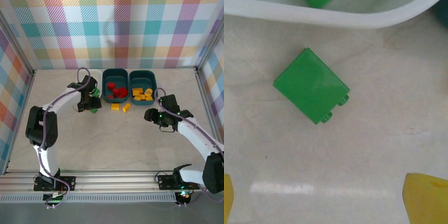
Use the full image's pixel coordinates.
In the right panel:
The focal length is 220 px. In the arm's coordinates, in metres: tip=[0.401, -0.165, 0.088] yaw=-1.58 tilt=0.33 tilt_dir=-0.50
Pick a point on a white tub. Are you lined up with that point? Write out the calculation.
White tub: at (308, 15)
Spot straight below the gripper: (301, 134)
Offset right in the picture ≈ -0.004 m
Offset up in the picture ≈ 0.067 m
Picture right, in the arm's axes = (cos(yaw), sin(yaw)) = (cos(-1.58), sin(-1.58)) = (-0.009, -1.000)
Picture up, in the arm's axes = (-sin(yaw), cos(yaw)) = (1.000, -0.009)
Move = offset right × picture right + offset up × picture up = -0.004 × (-0.009, -1.000) + 0.067 × (1.000, -0.009) = (0.067, 0.003) m
Target = tip + move = (0.401, -0.165) + (0.067, 0.003) = (0.468, -0.162) m
Length of the move = √(0.067² + 0.003²) = 0.067 m
Lined up (within 0.02 m)? 0.067 ≥ 0.02, so no
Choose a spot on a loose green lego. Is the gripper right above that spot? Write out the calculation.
Loose green lego: at (311, 85)
Spot straight below the gripper: (301, 134)
Offset right in the picture ≈ 0.005 m
Offset up in the picture ≈ 0.036 m
Picture right, in the arm's axes = (cos(yaw), sin(yaw)) = (cos(-1.58), sin(-1.58)) = (-0.009, -1.000)
Picture up, in the arm's axes = (-sin(yaw), cos(yaw)) = (1.000, -0.009)
Move = offset right × picture right + offset up × picture up = 0.005 × (-0.009, -1.000) + 0.036 × (1.000, -0.009) = (0.036, -0.005) m
Target = tip + move = (0.401, -0.165) + (0.036, -0.005) = (0.437, -0.170) m
Length of the move = √(0.036² + (-0.005)²) = 0.036 m
Lined up (within 0.02 m)? 0.036 ≥ 0.02, so no
